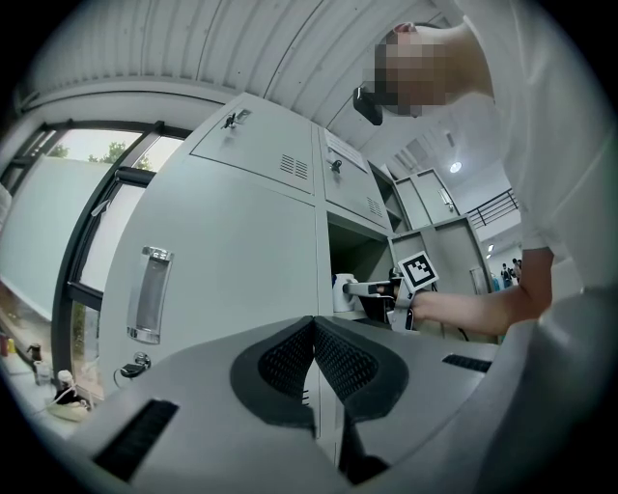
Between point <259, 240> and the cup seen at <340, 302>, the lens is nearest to point <259, 240>.
